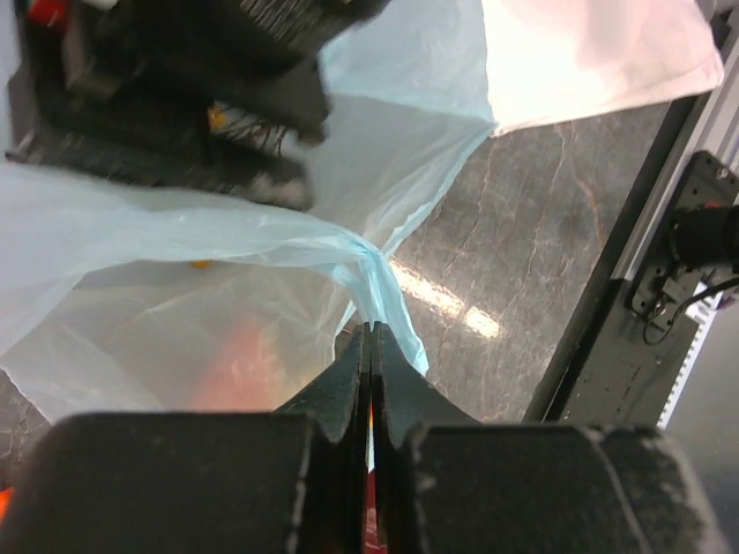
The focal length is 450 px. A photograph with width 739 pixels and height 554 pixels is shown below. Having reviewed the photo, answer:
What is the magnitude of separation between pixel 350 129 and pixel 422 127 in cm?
6.2

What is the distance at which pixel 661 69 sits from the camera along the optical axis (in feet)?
1.49

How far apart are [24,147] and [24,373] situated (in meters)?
0.28

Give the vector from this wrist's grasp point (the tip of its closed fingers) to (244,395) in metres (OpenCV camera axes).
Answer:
(-0.095, 0.067, 0.183)

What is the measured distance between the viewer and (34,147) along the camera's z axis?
0.11 metres

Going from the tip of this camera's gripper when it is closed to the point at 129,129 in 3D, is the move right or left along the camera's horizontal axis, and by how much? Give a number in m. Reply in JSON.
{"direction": "left", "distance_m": 0.066}

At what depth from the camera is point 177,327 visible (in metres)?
0.34

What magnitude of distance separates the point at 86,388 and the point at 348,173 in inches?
10.03

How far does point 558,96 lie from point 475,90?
0.310ft

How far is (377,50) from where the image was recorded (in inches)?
14.97

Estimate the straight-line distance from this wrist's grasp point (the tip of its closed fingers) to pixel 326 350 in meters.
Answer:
0.22

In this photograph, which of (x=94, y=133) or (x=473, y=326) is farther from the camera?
(x=473, y=326)

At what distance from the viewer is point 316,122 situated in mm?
164

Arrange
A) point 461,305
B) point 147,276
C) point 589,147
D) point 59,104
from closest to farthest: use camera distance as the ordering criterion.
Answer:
point 59,104
point 147,276
point 461,305
point 589,147

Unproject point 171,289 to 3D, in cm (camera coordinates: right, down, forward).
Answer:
(-15.4, 0.8, 34.0)

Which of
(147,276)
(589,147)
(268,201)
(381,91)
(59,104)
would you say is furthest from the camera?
(589,147)

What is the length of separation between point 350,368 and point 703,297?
0.52m

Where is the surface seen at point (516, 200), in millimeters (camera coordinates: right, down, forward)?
(136, -76, 437)

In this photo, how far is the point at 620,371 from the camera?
0.47 metres

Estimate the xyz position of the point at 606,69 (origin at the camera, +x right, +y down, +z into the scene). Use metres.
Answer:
(0.227, -0.205, 0.441)

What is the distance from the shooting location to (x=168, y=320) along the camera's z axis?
1.112 feet

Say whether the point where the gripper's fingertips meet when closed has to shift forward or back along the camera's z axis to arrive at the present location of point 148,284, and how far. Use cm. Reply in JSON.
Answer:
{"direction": "forward", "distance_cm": 18.4}

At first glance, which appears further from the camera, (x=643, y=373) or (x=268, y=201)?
(x=643, y=373)

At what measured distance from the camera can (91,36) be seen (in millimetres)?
108

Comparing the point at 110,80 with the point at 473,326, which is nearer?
the point at 110,80

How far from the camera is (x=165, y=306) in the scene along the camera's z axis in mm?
339

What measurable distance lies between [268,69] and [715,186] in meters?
0.54
